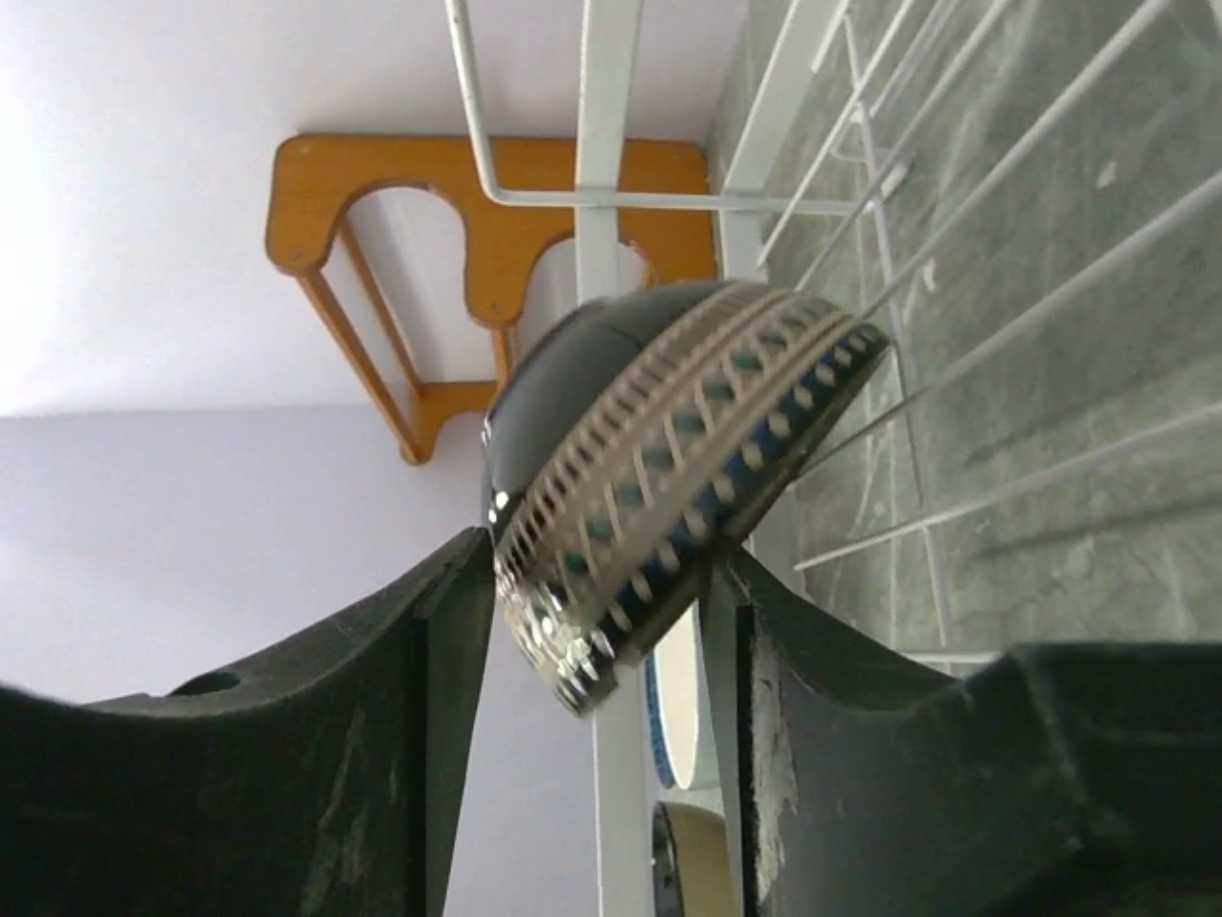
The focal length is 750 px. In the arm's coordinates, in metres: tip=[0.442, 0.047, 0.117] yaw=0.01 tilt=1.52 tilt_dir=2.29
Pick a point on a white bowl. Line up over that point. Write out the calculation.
White bowl: pixel (690, 768)
Going straight down, the gripper lands at: (1125, 534)
Gap right in the image ≈ -0.160 m
Gap up in the image ≈ -0.119 m
Image right, in the arm's axes = (cos(yaw), sin(yaw)) = (cos(0.01), sin(0.01)) = (1.000, 0.010)
Image up, in the arm's axes = (-sin(yaw), cos(yaw)) = (-0.010, 1.000)
Move = gap right · image right + gap up · image up = -0.160 · (1.000, 0.010) + (-0.119) · (-0.010, 1.000) = (-0.159, -0.121) m
New position = tip + move = (0.442, 0.047) + (-0.159, -0.121) = (0.283, -0.074) m
Length of the move = √((-0.159)² + (-0.121)²) = 0.200 m
Lined up before moving (within 0.02 m)? 0.200 ≥ 0.02, so no
